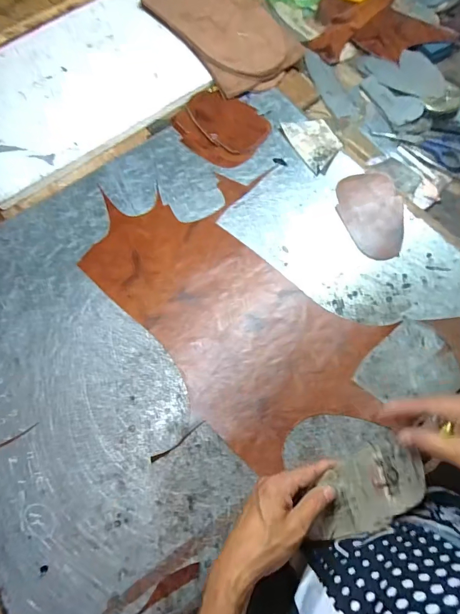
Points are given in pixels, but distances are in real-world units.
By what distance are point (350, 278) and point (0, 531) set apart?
572 mm

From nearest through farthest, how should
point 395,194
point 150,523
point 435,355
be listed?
point 150,523 → point 435,355 → point 395,194

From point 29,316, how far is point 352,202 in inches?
20.97

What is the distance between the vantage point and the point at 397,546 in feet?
1.128

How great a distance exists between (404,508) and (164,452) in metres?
0.292

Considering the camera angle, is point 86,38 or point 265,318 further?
point 86,38

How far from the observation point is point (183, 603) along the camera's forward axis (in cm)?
43.9

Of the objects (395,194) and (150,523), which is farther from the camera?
(395,194)

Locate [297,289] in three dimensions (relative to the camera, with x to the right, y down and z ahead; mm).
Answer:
(101, -27, 571)

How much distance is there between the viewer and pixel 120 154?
685 mm

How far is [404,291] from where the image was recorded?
0.557 meters

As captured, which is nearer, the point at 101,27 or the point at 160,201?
the point at 160,201

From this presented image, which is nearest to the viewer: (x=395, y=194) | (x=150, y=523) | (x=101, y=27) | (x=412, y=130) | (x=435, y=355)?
(x=150, y=523)

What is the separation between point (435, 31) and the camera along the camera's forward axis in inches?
29.15

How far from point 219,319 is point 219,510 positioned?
0.817 ft

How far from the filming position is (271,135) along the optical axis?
67.6 centimetres

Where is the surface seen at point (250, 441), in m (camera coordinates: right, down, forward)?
(0.027, 0.175, 0.498)

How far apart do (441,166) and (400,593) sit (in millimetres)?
637

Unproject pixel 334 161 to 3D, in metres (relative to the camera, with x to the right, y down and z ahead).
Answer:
(0.177, -0.247, 0.647)

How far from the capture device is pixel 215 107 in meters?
0.693

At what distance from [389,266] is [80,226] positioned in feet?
1.625

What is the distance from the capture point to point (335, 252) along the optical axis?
591mm

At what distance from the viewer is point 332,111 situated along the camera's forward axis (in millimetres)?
721
